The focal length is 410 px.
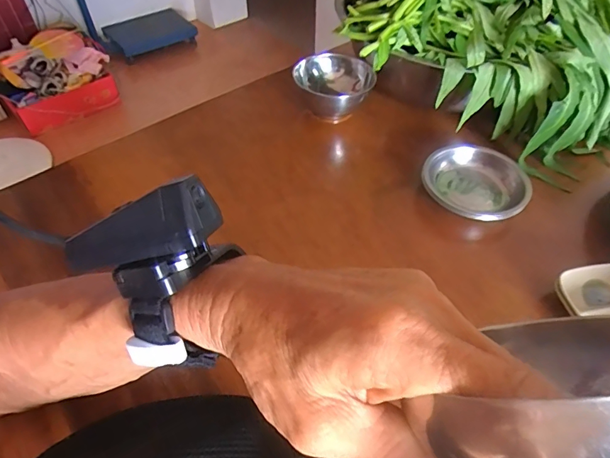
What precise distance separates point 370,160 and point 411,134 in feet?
0.275

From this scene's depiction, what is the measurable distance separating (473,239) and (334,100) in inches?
9.44

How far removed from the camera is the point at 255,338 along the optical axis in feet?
0.561

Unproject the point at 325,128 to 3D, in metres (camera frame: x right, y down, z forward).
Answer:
(0.028, -0.138, 0.570)

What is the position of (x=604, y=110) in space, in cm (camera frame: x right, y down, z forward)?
(34.0, -13.5, 46.9)

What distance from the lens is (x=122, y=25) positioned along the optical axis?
6.066 feet

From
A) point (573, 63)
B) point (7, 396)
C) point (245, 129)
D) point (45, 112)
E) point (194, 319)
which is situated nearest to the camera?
point (194, 319)

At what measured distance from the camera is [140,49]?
1864 mm

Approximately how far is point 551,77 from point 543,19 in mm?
70

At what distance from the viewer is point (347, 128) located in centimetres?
57.8

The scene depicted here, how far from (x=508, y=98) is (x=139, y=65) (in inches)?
70.63

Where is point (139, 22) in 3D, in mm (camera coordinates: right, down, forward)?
(-760, -951, 1900)

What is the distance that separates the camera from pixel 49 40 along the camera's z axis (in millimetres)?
1555

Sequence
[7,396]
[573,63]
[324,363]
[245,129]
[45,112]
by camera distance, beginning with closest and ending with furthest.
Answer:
[324,363] < [7,396] < [573,63] < [245,129] < [45,112]

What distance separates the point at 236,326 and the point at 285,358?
2.8 cm

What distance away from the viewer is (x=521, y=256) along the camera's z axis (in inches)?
17.71

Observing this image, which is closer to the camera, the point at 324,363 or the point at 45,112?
the point at 324,363

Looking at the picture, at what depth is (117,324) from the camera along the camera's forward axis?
0.217 meters

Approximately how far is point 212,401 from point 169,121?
14.94 inches

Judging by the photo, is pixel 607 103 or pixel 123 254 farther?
pixel 607 103

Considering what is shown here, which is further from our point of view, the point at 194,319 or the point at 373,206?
the point at 373,206

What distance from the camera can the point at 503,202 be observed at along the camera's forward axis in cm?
45.4

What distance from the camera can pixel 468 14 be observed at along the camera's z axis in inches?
19.86
